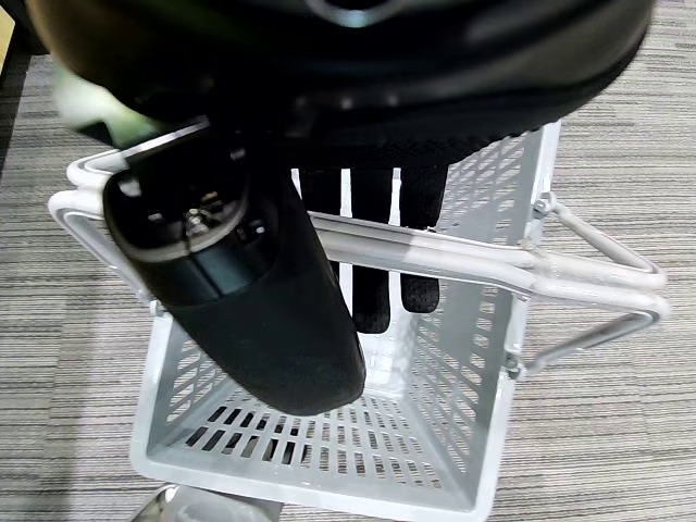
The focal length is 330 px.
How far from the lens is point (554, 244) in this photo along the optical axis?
0.62 metres

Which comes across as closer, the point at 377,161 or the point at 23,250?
the point at 377,161

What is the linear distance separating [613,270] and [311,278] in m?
0.10

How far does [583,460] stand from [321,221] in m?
0.66

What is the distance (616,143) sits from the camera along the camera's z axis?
678 millimetres

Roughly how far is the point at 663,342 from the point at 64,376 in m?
1.02

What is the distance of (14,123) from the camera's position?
63.5cm

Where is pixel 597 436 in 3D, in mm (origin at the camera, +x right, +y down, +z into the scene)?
(409, 269, 534)

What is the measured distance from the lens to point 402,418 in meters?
0.35

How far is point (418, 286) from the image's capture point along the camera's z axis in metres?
0.14

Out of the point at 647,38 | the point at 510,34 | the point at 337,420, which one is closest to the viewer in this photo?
the point at 510,34

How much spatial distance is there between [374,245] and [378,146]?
40 millimetres

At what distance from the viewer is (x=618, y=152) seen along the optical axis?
2.204ft

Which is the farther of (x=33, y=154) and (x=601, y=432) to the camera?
(x=33, y=154)

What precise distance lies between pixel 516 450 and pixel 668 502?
260 mm

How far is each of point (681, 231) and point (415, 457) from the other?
28.75 inches

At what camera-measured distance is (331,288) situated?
81 millimetres

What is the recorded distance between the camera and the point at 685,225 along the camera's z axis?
633mm

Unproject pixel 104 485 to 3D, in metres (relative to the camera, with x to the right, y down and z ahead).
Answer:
(-0.370, 0.328, 0.500)

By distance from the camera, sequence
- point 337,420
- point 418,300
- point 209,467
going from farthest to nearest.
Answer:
point 337,420
point 209,467
point 418,300

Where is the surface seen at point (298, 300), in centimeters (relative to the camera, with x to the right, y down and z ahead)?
(-1.1, 0.6, 7.2)

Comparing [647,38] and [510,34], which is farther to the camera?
[647,38]

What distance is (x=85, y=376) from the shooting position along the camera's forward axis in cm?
53.7
